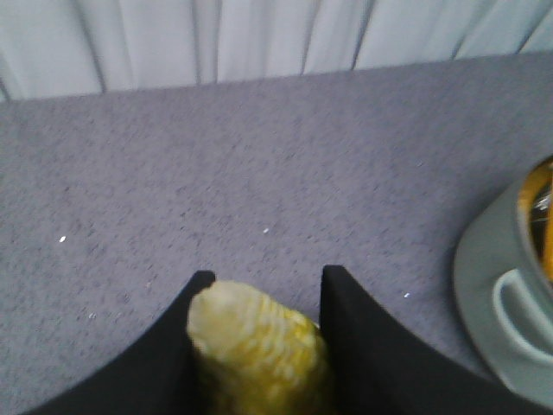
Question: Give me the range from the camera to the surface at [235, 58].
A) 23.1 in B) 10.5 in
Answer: A)

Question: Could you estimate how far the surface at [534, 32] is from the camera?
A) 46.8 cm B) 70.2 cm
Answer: B)

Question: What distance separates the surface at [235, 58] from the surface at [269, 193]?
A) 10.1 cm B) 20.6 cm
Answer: B)

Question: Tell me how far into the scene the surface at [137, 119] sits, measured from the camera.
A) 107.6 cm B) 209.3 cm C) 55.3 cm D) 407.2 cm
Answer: C)

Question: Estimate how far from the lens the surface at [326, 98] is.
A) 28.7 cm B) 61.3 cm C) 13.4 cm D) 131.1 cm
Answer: B)

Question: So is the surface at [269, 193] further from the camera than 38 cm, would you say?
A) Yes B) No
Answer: A)

